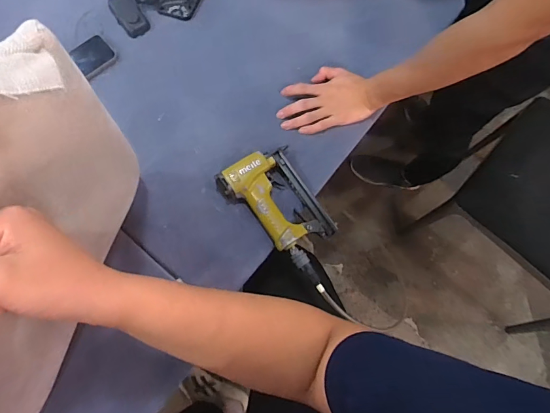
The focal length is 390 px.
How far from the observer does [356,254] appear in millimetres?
1491

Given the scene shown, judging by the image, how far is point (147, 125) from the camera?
2.376ft

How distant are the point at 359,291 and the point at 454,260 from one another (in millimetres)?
372

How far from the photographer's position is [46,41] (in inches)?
12.52

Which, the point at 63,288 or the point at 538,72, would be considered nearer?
the point at 63,288

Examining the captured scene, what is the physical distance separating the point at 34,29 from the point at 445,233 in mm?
1446

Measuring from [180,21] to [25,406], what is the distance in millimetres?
735

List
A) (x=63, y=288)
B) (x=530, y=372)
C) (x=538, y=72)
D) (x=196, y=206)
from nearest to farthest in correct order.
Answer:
(x=63, y=288)
(x=196, y=206)
(x=538, y=72)
(x=530, y=372)

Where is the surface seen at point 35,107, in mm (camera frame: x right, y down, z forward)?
(-206, -85, 315)

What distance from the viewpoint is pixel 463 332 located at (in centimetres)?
142.0

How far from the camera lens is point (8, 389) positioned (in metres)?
0.43

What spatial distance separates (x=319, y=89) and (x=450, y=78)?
23.1cm

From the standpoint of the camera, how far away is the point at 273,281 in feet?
2.42

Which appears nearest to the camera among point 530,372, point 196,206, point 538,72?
point 196,206

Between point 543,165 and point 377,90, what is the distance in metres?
0.72

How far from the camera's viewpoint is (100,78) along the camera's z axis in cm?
74.7

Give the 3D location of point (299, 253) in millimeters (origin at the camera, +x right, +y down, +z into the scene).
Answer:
(40, 78, 654)

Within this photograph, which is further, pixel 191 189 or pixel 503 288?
pixel 503 288

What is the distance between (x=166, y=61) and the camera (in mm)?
773

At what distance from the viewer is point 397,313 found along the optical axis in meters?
1.43

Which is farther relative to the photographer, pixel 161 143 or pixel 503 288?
pixel 503 288

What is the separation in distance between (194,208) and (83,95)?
331mm

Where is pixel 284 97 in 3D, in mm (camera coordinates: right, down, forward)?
(17, -214, 745)
